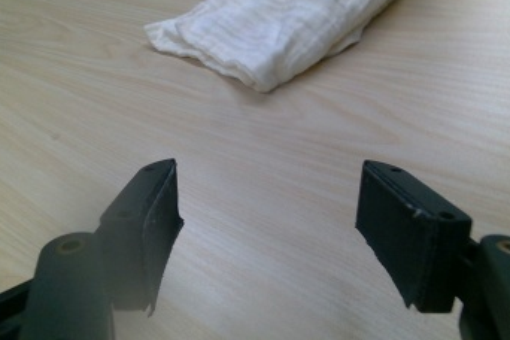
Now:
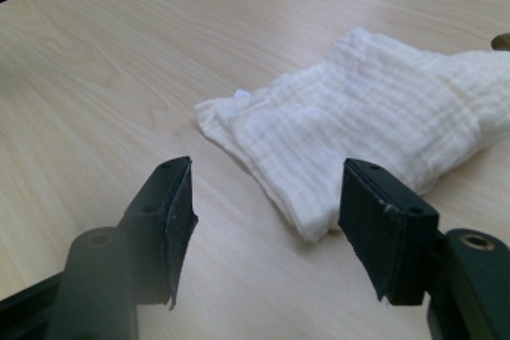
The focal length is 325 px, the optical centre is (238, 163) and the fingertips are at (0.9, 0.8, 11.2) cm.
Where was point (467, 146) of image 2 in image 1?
out of view
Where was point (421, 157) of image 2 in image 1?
[339, 1]
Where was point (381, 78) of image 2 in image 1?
out of view
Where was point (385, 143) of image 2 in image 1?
[308, 0]
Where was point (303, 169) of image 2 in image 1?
[247, 44]
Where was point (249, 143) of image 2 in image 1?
[198, 40]
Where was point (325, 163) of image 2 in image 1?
[264, 33]
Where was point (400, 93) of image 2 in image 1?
out of view
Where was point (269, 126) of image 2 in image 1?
[212, 23]
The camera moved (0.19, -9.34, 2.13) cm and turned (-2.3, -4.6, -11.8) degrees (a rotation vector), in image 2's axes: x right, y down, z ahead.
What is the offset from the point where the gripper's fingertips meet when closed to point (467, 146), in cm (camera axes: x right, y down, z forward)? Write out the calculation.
Same point in image 1: out of view, so can't triangulate
Depth ≈ 18.2 cm
Right of the camera ≈ 13.0 cm
Down from the camera ≈ -0.9 cm
Offset = (right, down, depth) - fingertips = (13.0, -0.9, 18.2) - (0.9, 0.8, 11.2) = (12.1, -1.7, 7.0) cm
Is that point where the fingertips would close? no
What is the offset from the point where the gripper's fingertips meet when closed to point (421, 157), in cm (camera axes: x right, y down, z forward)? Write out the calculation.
Same point in image 1: (339, 1)
Lens distortion: small
Without the rotation = (339, 1) rotated by (2.3, 4.6, 11.8) degrees = (405, 7)
Parallax in y = 7 - 157 = -150 px
Pixels from centre = 7 - 163 = -156 px
Depth = (focal length · move down - pixels from centre · move ahead) / parallax = (325 · (-9.34) - (-156) · 2.13) / (-150) = (-3035.5 - (-332.28)) / (-150) = -2703.22 / (-150) = 18.0 cm
Right of the camera = (x - centre x) · depth / focal length = (421 - 238) · 18.0 / 325 = 10.1 cm
Down from the camera = (y - centre y) · depth / focal length = (157 - 163) · 18.0 / 325 = -0.3 cm
Offset = (right, down, depth) - fingertips = (10.1, -0.3, 18.0) - (0.9, 0.8, 11.2) = (9.2, -1.1, 6.8) cm
Is that point where the fingertips would close? no
